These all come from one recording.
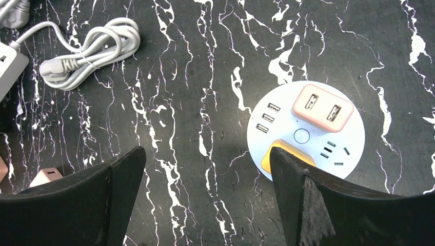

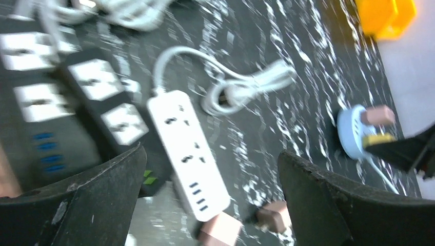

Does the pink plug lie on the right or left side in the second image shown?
right

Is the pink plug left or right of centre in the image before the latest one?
right

